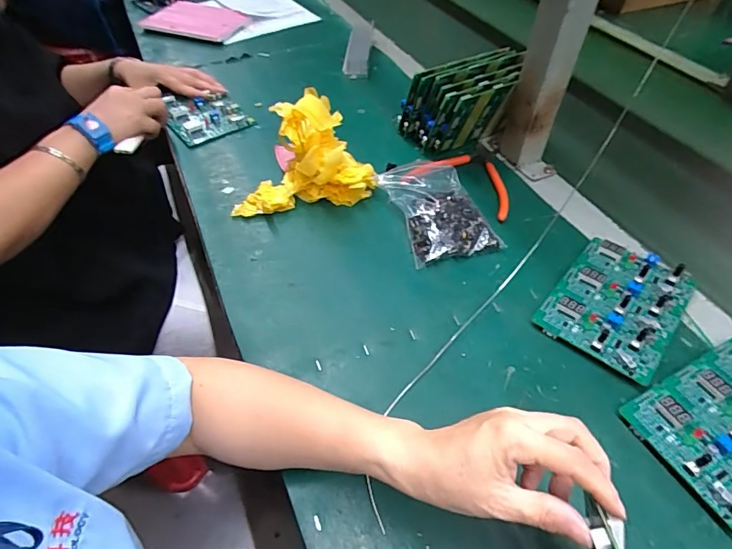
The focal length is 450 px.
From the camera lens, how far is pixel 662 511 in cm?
33.1

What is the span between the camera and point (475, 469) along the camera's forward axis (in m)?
0.251

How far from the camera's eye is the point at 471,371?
40.2 centimetres

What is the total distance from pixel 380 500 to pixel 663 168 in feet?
1.759

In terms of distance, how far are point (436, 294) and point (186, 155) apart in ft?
1.284

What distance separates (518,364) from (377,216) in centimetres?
23.1

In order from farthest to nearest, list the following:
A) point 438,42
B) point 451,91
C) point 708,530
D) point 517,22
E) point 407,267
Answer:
point 517,22 > point 438,42 > point 451,91 > point 407,267 > point 708,530

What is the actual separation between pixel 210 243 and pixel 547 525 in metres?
0.408

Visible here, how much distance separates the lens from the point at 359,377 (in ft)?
1.292

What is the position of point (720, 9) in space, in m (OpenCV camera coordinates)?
(0.842, -0.629, 1.075)

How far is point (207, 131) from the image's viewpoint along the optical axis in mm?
633

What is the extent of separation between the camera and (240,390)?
32.8 cm

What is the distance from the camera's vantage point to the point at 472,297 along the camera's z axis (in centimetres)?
45.4

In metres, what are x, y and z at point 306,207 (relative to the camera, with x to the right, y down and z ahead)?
(-0.072, -0.080, 0.541)

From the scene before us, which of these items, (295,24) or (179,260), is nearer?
(179,260)

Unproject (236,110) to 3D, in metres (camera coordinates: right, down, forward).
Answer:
(-0.189, -0.239, 0.659)

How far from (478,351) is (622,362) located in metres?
0.122

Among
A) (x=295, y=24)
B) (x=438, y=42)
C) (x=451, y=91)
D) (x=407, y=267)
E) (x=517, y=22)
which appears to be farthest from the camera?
(x=517, y=22)

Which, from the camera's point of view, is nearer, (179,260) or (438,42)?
(179,260)

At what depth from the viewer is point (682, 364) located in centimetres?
39.9

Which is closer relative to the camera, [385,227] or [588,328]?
[588,328]

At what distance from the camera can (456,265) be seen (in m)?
0.481

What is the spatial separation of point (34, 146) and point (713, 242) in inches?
30.17
